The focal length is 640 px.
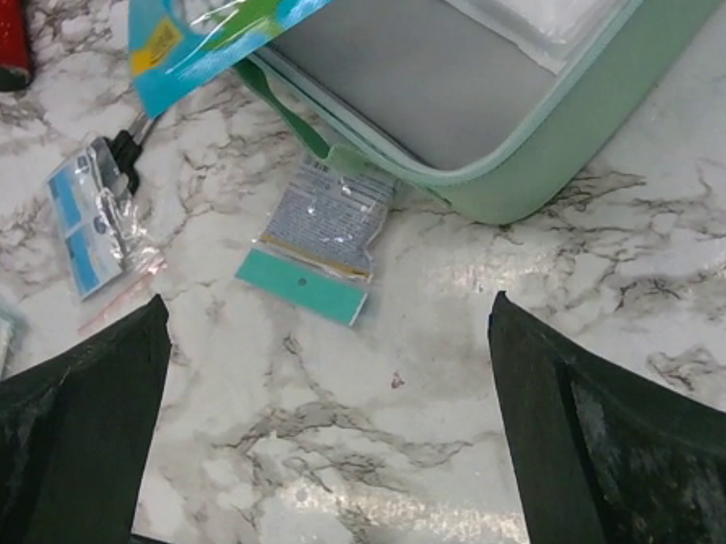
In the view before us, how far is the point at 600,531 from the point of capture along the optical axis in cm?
8.6

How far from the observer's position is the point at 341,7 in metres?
0.372

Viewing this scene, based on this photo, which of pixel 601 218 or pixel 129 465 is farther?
pixel 601 218

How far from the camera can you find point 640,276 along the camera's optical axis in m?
0.285

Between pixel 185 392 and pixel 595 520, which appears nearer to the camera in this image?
pixel 595 520

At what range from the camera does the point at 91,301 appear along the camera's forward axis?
1.480 ft

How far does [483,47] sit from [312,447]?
0.232 meters

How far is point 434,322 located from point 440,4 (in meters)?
0.173

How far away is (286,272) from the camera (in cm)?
35.6

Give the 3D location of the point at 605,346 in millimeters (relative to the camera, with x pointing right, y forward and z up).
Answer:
(108, 289, -33)

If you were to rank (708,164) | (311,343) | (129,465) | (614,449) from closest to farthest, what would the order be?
1. (614,449)
2. (129,465)
3. (708,164)
4. (311,343)

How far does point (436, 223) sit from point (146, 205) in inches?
8.50

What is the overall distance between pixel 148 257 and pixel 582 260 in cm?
28.1

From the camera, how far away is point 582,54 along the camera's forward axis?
0.227m

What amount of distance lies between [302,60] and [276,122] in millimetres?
41

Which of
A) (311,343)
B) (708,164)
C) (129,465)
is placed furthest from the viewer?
(311,343)

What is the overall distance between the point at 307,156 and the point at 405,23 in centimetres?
9.3

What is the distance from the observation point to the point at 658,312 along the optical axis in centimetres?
28.0

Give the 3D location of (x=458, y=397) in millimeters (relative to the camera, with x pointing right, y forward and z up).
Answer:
(47, 318, -61)

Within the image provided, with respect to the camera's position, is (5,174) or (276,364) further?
(5,174)

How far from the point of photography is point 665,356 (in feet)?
0.909

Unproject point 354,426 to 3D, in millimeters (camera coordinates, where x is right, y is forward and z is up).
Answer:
(-4, 342, -81)

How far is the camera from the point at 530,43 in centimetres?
31.1
